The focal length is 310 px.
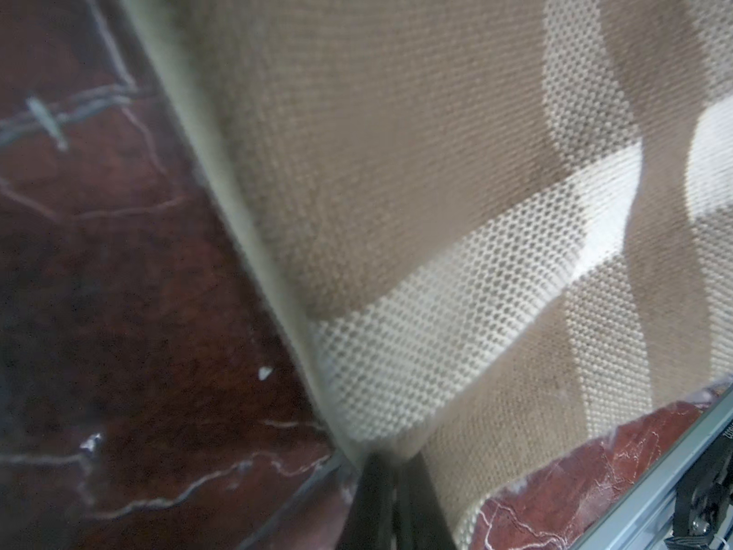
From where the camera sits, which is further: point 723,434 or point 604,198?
point 723,434

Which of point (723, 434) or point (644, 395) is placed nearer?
point (644, 395)

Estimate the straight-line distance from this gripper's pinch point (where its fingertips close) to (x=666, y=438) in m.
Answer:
0.247

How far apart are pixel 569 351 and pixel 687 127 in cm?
6.8

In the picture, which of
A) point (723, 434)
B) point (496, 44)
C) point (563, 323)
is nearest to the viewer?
point (496, 44)

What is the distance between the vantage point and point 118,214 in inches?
2.54

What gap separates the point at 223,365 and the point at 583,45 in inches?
4.53

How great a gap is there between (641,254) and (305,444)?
0.115 meters

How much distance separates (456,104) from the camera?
0.223 ft

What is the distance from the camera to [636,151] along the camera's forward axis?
0.255 feet

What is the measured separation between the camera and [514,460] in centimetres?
9.5

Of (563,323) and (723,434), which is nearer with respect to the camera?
(563,323)

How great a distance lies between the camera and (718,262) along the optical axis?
0.088 metres

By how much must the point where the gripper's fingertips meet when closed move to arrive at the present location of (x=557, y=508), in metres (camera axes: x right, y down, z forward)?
(0.094, 0.067, 0.061)

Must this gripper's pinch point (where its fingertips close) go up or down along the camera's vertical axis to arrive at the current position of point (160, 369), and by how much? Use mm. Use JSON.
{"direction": "up", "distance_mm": 31}

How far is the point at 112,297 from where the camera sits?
0.067 meters

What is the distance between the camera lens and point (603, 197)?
3.15 inches

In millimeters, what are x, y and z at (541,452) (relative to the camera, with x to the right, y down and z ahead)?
(58, 55, 97)

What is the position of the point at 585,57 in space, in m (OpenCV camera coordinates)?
(0.055, -0.051, 0.072)

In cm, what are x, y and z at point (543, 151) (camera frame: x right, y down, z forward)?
(4.6, -3.0, 7.5)

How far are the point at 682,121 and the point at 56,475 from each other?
170mm

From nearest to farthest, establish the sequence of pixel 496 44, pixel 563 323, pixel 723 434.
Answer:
pixel 496 44
pixel 563 323
pixel 723 434

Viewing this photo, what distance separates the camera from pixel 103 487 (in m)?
0.072

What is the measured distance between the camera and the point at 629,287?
0.090 meters

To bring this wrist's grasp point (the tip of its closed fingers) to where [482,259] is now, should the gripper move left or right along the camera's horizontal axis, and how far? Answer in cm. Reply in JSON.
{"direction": "right", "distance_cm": 2.2}

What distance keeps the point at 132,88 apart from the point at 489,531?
0.187 meters

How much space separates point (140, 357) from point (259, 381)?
0.083ft
